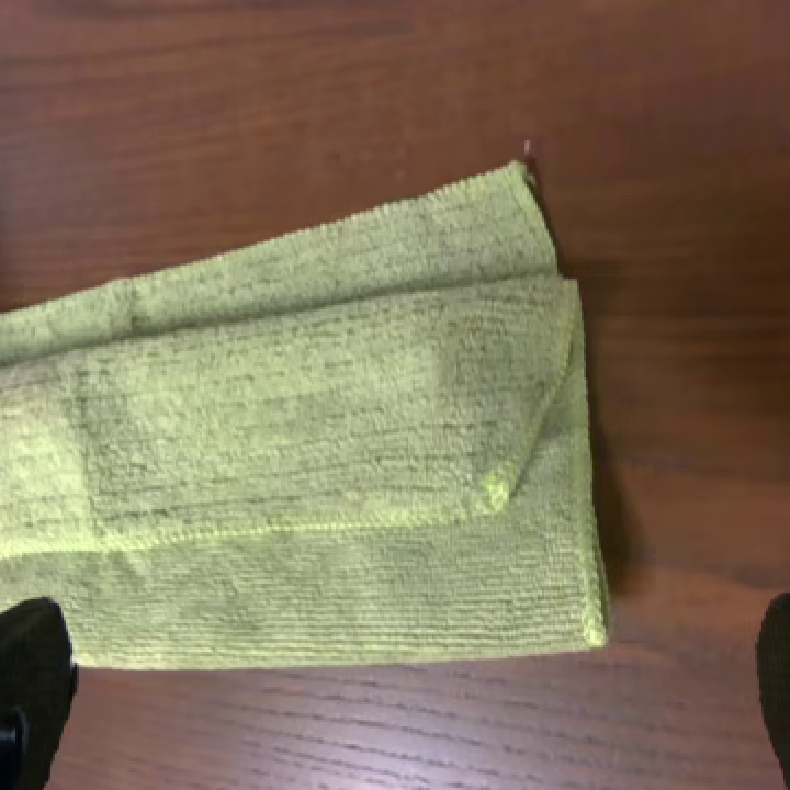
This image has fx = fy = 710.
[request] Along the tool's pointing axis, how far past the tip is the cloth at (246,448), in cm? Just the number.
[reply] 10.7
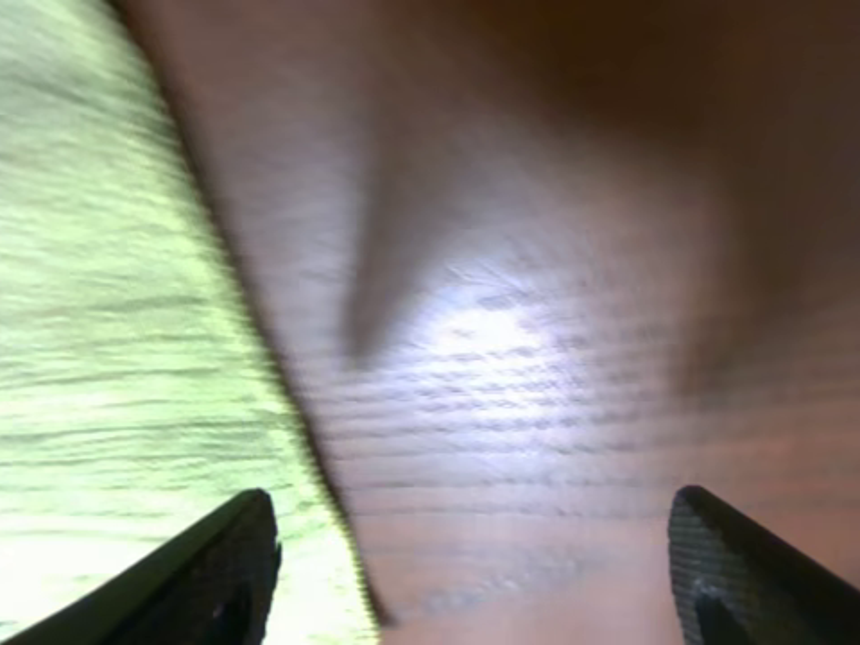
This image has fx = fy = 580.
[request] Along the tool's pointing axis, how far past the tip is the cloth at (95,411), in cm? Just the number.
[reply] 3.5
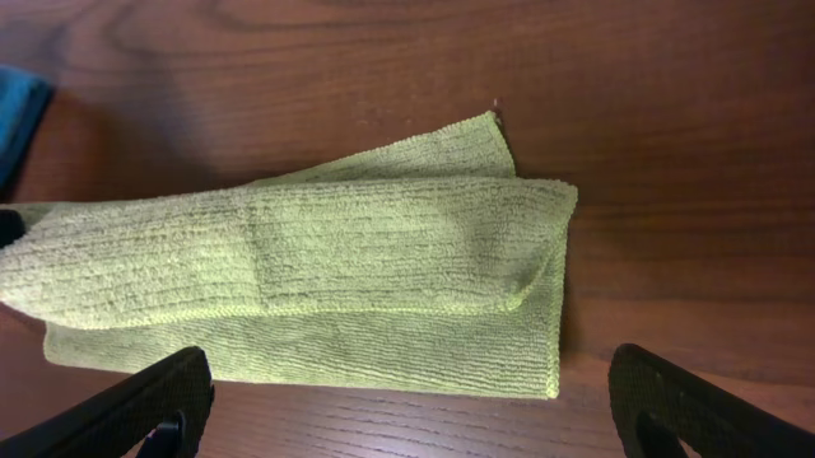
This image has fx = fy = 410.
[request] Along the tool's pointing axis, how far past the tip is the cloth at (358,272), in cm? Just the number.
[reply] 8.9
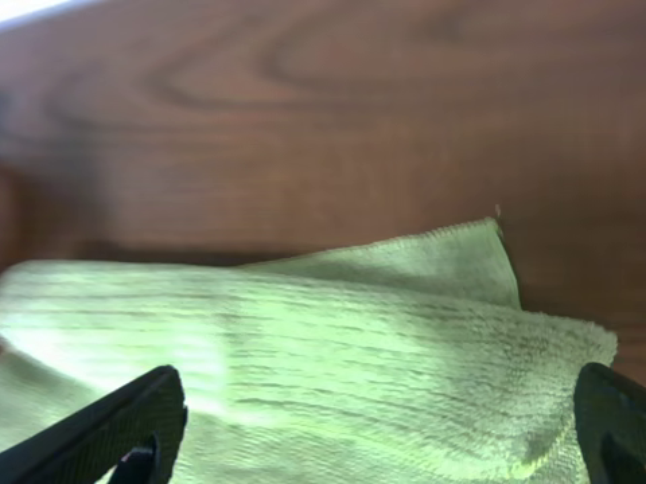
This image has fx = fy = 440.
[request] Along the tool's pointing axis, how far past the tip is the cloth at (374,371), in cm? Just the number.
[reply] 7.0
